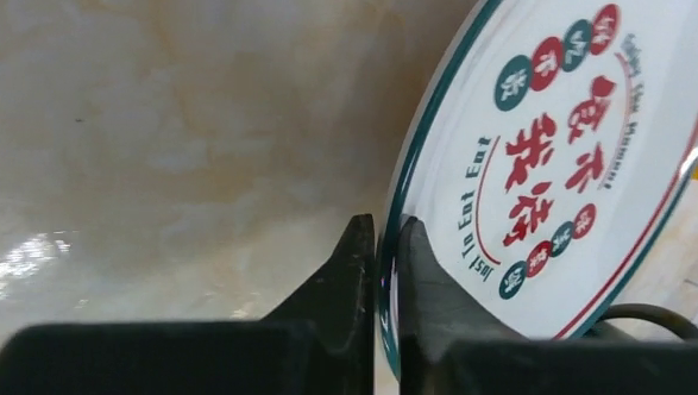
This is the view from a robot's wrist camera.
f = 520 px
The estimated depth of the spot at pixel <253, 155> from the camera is 13.2 cm.
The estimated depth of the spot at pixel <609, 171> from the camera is 22.1 cm.
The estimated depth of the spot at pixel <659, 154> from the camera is 23.1 cm.
